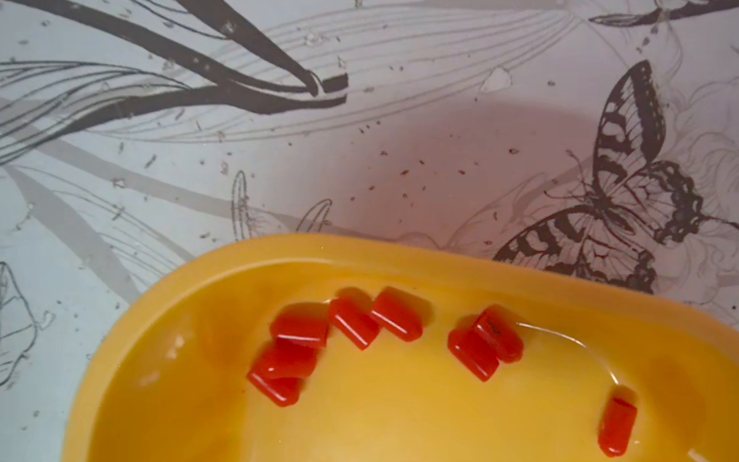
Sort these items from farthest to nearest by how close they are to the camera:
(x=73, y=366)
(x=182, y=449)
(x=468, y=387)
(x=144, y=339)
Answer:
(x=73, y=366) → (x=468, y=387) → (x=182, y=449) → (x=144, y=339)

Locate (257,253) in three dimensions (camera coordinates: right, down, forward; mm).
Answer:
(-22, 5, 97)

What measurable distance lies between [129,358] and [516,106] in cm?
13.1

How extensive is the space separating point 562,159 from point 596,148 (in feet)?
0.04

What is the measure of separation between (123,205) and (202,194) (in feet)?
0.09

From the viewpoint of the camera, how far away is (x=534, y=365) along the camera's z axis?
0.15 meters

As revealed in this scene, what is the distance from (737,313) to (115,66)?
23.0 cm

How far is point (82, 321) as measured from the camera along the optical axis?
6.78 inches

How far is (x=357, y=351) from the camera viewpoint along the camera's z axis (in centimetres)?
15.5

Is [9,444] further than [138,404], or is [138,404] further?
[9,444]

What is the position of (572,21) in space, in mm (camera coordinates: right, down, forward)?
(70, -67, 153)

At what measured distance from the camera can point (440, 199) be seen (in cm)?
15.7

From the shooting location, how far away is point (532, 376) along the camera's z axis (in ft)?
0.48

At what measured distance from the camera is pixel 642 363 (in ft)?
0.43

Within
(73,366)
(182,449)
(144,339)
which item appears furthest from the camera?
(73,366)

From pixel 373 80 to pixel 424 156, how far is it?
0.03 meters

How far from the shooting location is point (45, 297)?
0.17m

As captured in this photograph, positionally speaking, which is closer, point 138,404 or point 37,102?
point 138,404

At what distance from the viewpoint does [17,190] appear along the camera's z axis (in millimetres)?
176

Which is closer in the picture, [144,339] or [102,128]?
[144,339]

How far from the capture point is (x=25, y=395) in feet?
0.57

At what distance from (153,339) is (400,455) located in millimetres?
92

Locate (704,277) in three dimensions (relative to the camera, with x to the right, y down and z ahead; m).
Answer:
(0.119, 0.015, 0.144)
